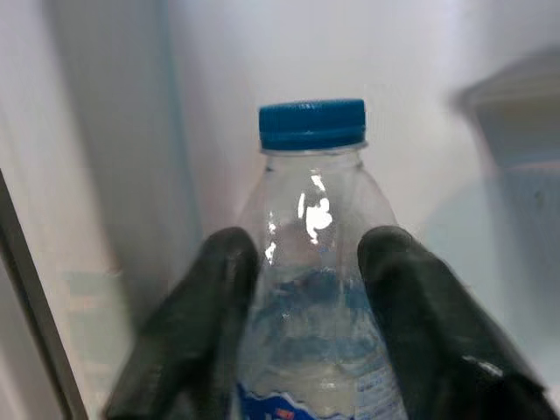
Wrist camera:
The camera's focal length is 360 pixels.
- Less than 150 mm between the lens and the blue cap near (312,122)? Reply YES or NO.
= YES
- Guess how far the point at (304,185) is from the lens. (in millimetres) Just the number.
= 98
- Tell me how far into the scene the point at (258,386) sits, measured from the camera. (in millimetres) Just the number.
= 98
- Can you tell if the point at (57,91) is closer to the camera than the point at (372,234)? Reply YES or NO.
= YES
- how far away is the point at (55,160) from the camera in this shot
(in millimetres) Just the number.
= 76
- Roughly how far is the point at (199,262) from the blue cap near (312,122) in the actual scene? (in millimetres) Just the number.
= 43
- I'm wondering how far the point at (304,185) is from the point at (55,160). (in millimetres) Just the number.
= 59
- Between the point at (258,386) and the point at (372,234), how far is it? (in millimetres) Just the number.
= 52
